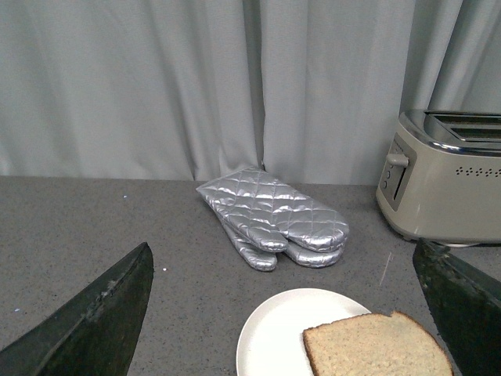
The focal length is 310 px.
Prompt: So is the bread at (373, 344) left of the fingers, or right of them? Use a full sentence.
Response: The side of the gripper that the bread at (373, 344) is on is the right.

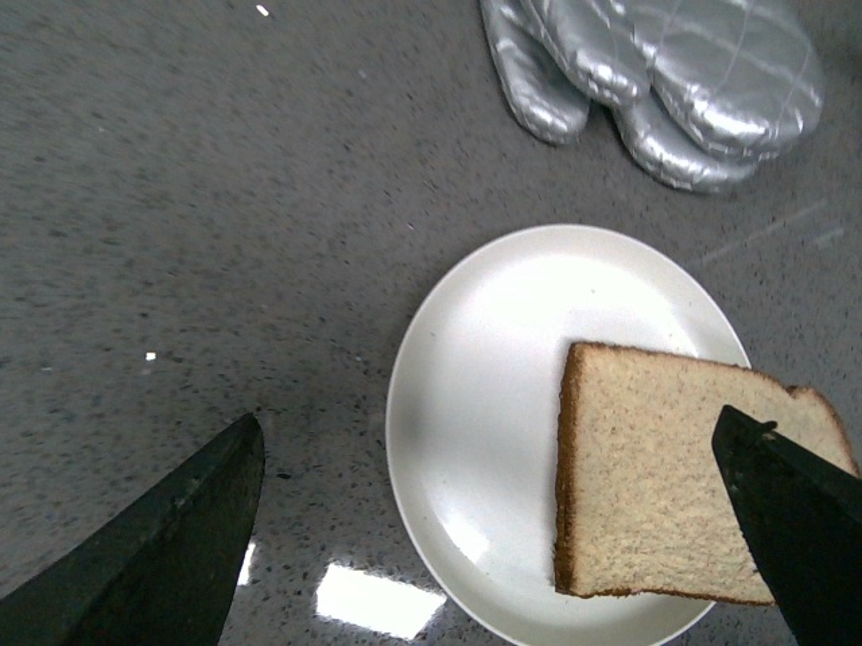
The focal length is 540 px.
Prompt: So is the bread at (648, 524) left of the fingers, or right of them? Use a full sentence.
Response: The side of the gripper that the bread at (648, 524) is on is the right.

